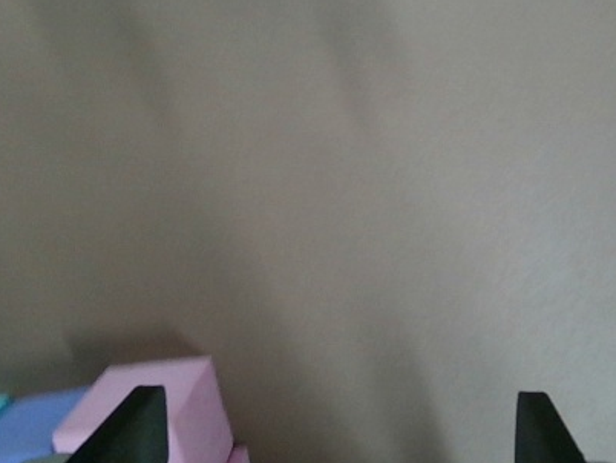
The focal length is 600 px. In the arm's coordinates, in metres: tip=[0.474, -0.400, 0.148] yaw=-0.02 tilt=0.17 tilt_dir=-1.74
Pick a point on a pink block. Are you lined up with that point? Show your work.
Pink block: at (199, 434)
Going straight down, the gripper lands at: (367, 240)
Offset right in the picture ≈ -0.088 m
Offset up in the picture ≈ -0.093 m
Picture right, in the arm's axes = (cos(yaw), sin(yaw)) = (cos(-0.02), sin(-0.02)) = (1.000, -0.020)
Picture up, in the arm's axes = (-sin(yaw), cos(yaw)) = (0.020, 1.000)
Move = offset right × picture right + offset up × picture up = -0.088 × (1.000, -0.020) + (-0.093) × (0.020, 1.000) = (-0.090, -0.091) m
Target = tip + move = (0.474, -0.400) + (-0.090, -0.091) = (0.384, -0.491) m
Distance to move = √((-0.090)² + (-0.091)²) = 0.128 m
Lined up (within 0.02 m)? 0.128 ≥ 0.02, so no
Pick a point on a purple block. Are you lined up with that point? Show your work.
Purple block: at (16, 436)
Going straight down, the gripper lands at: (367, 240)
Offset right in the picture ≈ -0.184 m
Offset up in the picture ≈ -0.091 m
Picture right, in the arm's axes = (cos(yaw), sin(yaw)) = (cos(-0.02), sin(-0.02)) = (1.000, -0.020)
Picture up, in the arm's axes = (-sin(yaw), cos(yaw)) = (0.020, 1.000)
Move = offset right × picture right + offset up × picture up = -0.184 × (1.000, -0.020) + (-0.091) × (0.020, 1.000) = (-0.186, -0.087) m
Target = tip + move = (0.474, -0.400) + (-0.186, -0.087) = (0.288, -0.487) m
Distance to move = √((-0.186)² + (-0.087)²) = 0.205 m
Lined up (within 0.02 m)? 0.205 ≥ 0.02, so no
